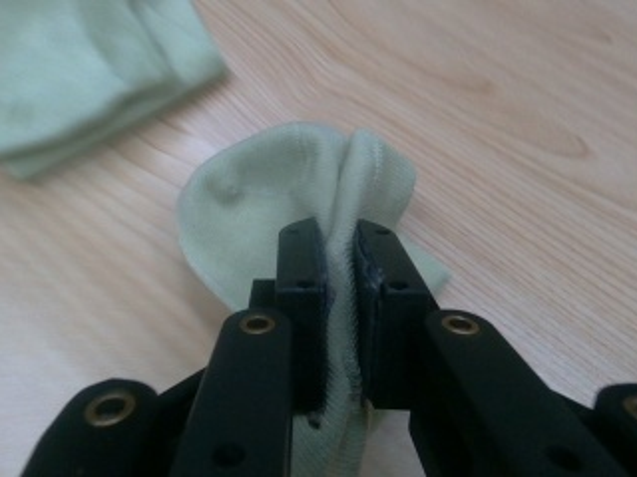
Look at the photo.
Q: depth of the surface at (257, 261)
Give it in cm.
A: 10.1 centimetres
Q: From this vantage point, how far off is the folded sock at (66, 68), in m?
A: 0.136 metres
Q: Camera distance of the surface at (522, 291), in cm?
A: 13.9 centimetres
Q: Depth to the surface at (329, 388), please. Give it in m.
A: 0.082 metres
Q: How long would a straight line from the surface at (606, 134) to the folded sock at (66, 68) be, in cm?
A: 19.6 centimetres
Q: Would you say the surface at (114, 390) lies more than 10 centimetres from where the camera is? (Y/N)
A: N
